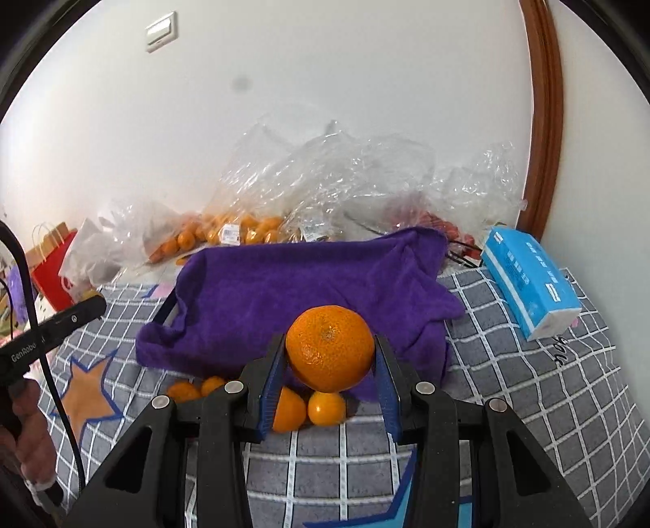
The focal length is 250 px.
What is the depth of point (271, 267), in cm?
36.6
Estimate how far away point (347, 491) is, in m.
0.142
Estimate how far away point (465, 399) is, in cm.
18.4
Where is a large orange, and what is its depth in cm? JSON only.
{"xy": [330, 345], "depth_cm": 9.5}
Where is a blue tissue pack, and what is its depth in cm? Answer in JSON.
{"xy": [544, 305], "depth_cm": 19.0}
